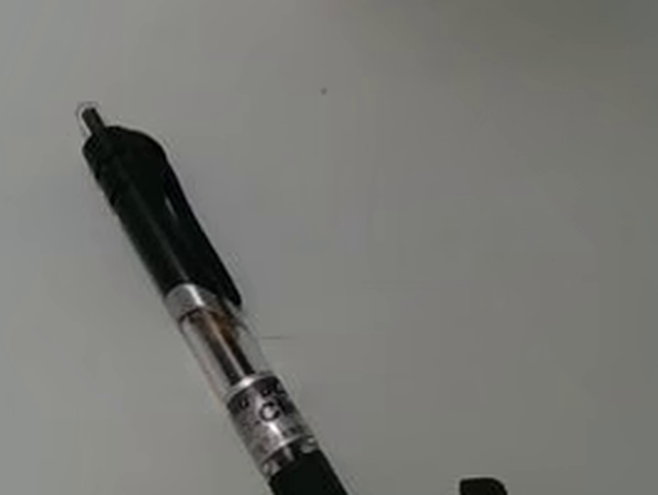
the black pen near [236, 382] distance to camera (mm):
195
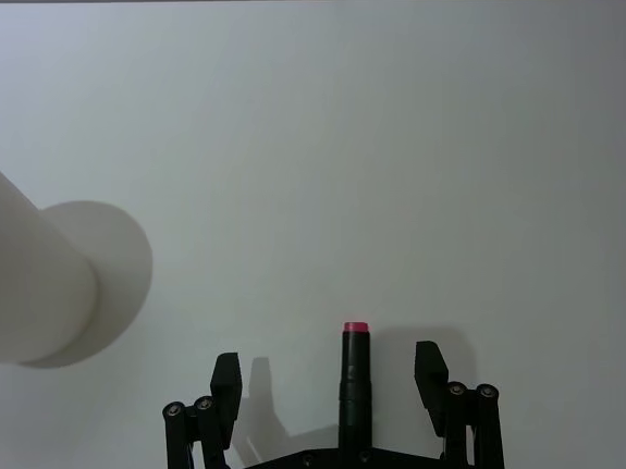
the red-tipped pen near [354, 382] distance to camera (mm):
200
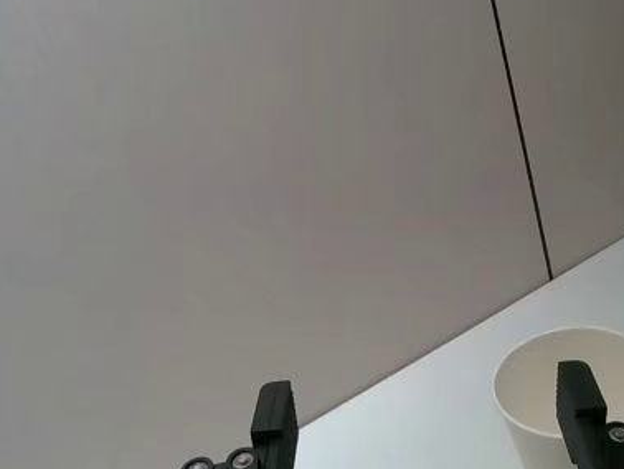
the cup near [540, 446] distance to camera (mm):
298
